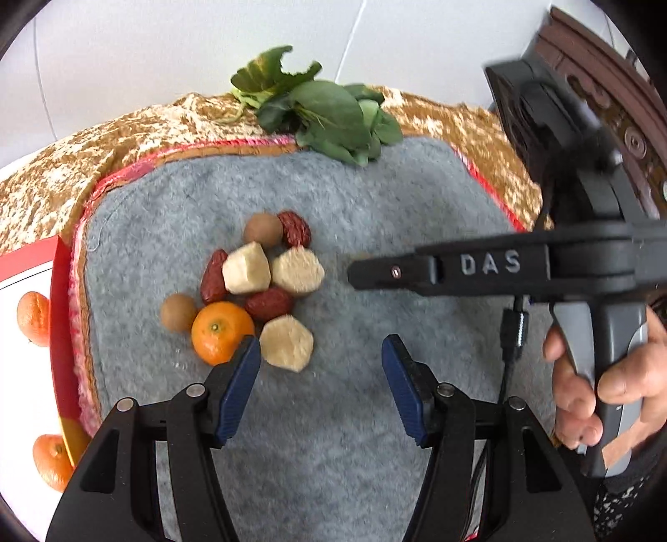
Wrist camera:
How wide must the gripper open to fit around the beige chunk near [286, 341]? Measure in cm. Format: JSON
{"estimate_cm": 2.8}
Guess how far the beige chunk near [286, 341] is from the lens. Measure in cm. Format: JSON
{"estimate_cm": 12.7}
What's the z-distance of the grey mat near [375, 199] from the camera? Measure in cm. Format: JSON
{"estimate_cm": 19.8}
